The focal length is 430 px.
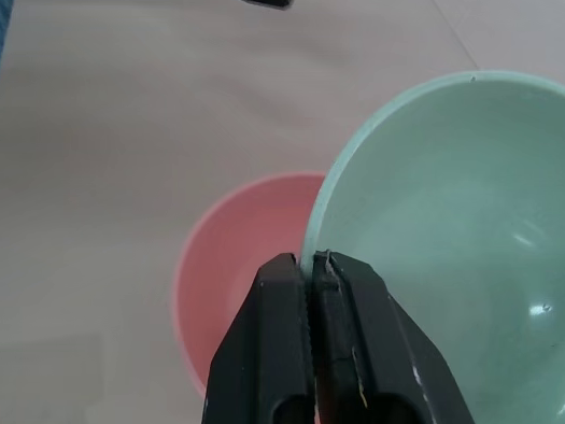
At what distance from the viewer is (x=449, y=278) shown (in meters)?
0.135

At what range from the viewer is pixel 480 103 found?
0.116m

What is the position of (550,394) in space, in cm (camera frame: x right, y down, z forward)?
(8.6, 5.9, 13.8)

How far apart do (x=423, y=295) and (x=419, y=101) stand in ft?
0.197

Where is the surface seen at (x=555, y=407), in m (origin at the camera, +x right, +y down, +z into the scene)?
(0.087, 0.062, 0.136)

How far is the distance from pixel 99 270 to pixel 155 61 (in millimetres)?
167

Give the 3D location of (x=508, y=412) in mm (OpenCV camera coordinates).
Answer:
(72, 64, 136)

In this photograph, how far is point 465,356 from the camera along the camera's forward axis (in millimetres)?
138

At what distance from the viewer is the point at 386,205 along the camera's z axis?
4.92 inches

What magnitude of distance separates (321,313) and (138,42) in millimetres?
306

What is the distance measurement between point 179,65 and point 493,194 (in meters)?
0.250

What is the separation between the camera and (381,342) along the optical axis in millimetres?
65

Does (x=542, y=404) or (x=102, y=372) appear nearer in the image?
(x=542, y=404)

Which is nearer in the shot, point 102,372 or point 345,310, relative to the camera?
point 345,310

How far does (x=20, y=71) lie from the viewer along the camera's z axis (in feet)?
0.931

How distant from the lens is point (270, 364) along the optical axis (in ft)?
0.199

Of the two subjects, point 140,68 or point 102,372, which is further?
point 140,68

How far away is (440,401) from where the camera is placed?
6.0 cm

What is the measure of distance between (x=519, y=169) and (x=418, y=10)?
0.345m

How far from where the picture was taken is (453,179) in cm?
13.0

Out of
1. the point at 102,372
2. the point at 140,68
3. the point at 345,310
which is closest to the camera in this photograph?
the point at 345,310

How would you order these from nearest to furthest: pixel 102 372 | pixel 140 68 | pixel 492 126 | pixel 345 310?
pixel 345 310
pixel 492 126
pixel 102 372
pixel 140 68
